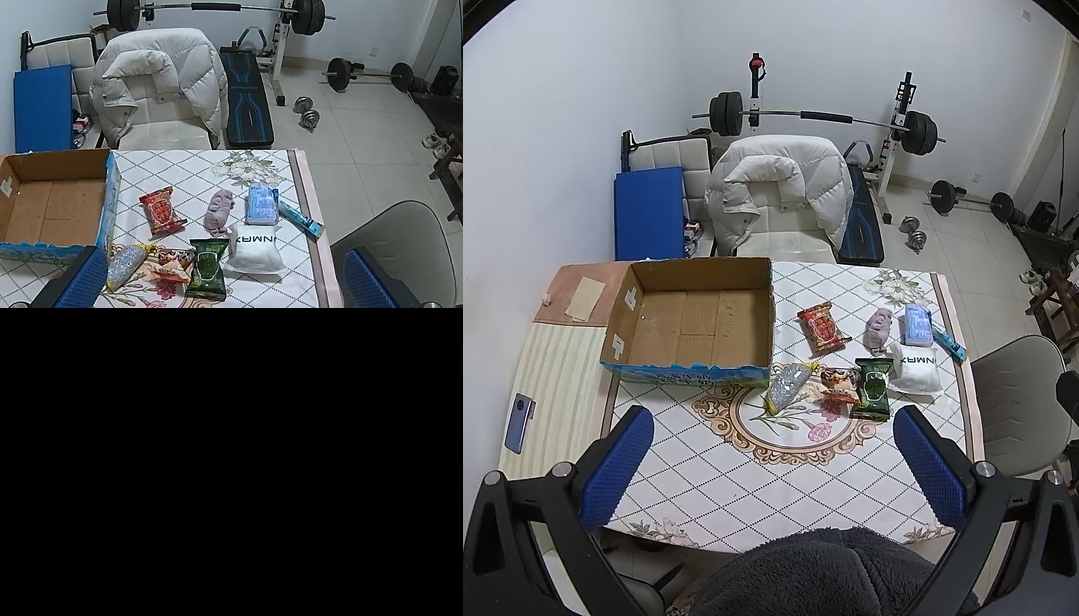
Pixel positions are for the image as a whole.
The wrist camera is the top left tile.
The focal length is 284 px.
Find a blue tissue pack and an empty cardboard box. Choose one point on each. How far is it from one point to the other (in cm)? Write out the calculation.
Blue tissue pack: at (261, 205), depth ≈ 63.6 cm
Empty cardboard box: at (49, 205), depth ≈ 63.8 cm
Gap across the image ≈ 54.5 cm
Depth gap = 63.8 - 63.6 = 0.2 cm
Distance = √(gap across the image² + depth gap²) = √(54.5² + 0.2²) = 54.5 cm
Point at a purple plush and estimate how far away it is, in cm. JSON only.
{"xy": [219, 211], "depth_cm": 62.8}
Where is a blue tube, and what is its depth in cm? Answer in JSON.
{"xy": [300, 219], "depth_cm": 64.5}
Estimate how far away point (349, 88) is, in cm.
234.8
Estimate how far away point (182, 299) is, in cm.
53.3
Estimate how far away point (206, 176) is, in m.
0.736
